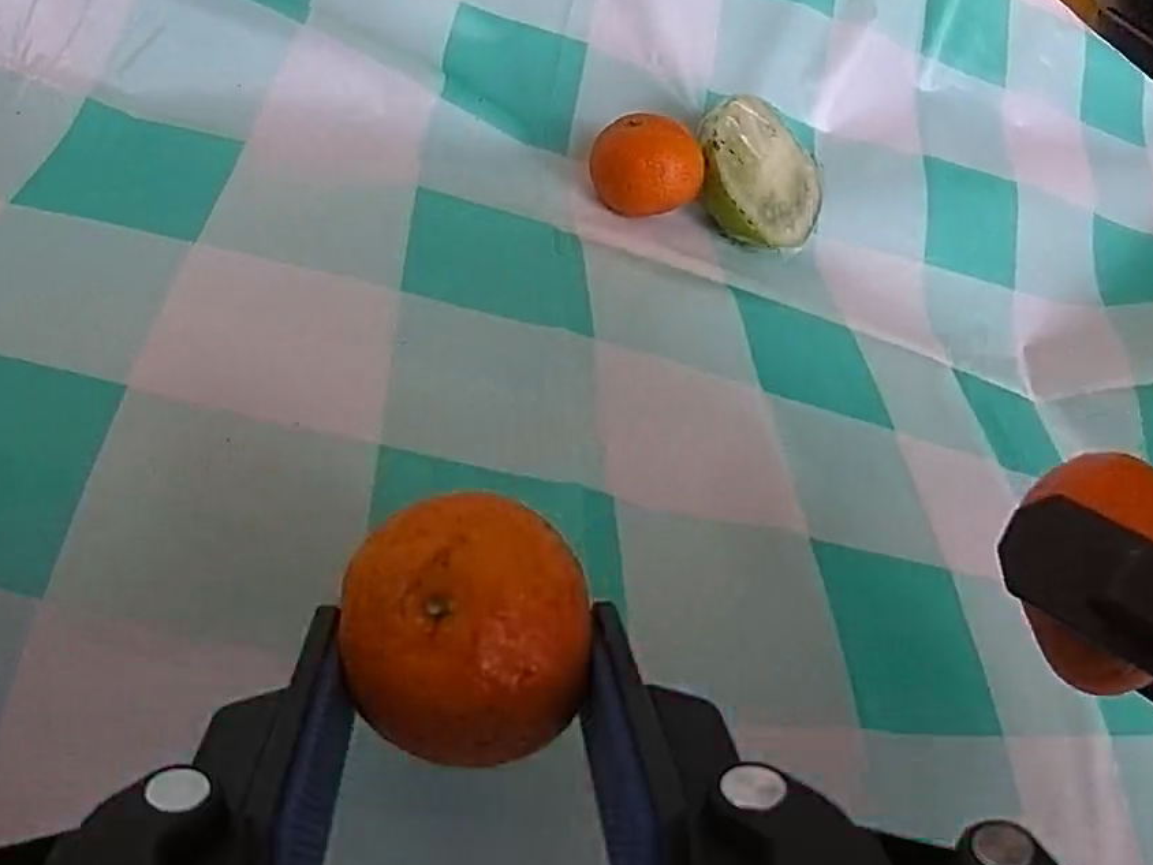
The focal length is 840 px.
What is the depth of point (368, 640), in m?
0.101
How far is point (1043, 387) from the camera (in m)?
0.327
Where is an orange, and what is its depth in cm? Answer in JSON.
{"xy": [462, 621], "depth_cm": 9.9}
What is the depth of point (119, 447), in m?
0.164
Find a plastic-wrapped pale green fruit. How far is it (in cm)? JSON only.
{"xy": [758, 189], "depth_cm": 29.8}
